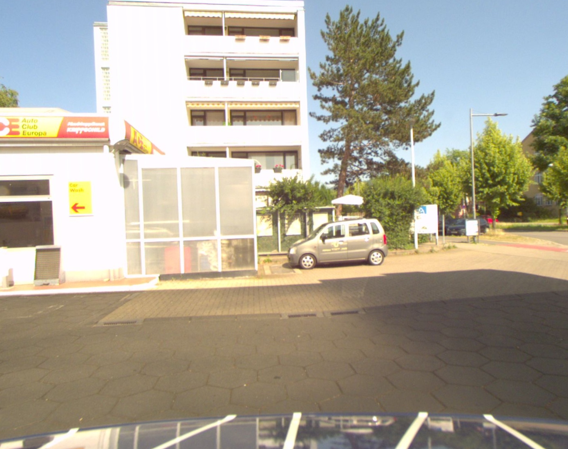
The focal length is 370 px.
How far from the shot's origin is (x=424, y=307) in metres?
6.95

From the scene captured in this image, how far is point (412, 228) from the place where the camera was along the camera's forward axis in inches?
648

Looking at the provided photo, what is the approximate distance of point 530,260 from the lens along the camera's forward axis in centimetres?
1265

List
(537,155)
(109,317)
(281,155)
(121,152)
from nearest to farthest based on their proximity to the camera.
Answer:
(109,317)
(121,152)
(281,155)
(537,155)

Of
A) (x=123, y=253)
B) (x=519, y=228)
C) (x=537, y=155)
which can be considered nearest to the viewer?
(x=123, y=253)

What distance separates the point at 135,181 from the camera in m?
10.5

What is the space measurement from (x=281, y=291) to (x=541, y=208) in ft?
195

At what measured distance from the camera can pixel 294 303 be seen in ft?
25.8

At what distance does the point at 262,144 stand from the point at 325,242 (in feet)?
43.2

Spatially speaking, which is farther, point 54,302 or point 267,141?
point 267,141

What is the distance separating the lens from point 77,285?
10.0 metres

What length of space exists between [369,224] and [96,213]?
834 cm

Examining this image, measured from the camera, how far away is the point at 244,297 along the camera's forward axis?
335 inches

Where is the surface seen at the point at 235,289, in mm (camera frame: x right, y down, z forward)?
(-1217, 1666, 9508)

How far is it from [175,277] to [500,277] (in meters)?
8.88

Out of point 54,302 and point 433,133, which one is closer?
point 54,302

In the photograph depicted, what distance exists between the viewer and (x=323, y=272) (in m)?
12.6

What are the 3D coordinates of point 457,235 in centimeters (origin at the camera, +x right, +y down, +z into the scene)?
(1352, 83, 2829)

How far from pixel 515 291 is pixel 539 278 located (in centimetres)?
191

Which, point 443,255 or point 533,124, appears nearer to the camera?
point 443,255

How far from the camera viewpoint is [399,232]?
51.5ft

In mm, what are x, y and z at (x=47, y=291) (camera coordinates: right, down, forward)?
(-5857, 1658, 9467)

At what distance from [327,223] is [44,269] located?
9884 mm
